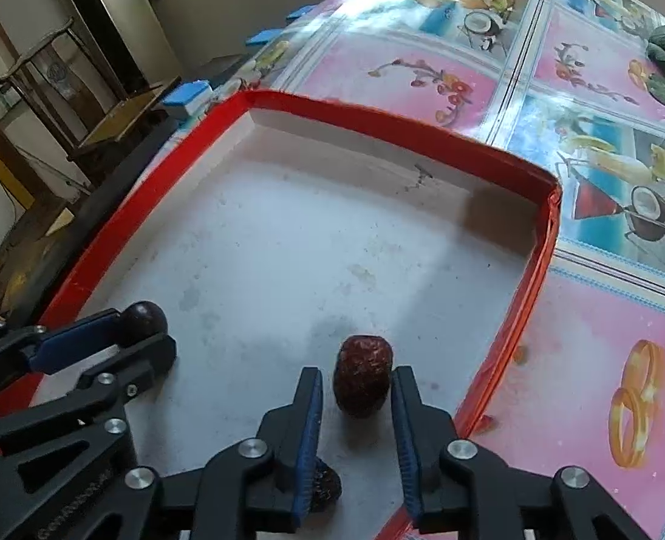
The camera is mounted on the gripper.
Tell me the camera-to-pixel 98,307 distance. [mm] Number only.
196

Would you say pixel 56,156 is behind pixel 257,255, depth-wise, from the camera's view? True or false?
True.

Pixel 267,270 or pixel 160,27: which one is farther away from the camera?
pixel 160,27

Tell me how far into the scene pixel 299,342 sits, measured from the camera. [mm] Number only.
154

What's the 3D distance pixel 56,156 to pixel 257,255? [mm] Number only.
1923

